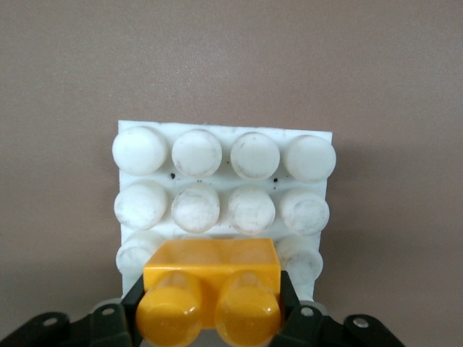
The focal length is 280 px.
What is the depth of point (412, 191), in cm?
18.4
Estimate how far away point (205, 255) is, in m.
0.13
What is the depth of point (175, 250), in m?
0.14
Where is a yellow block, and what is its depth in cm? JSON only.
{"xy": [219, 285], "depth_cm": 12.3}
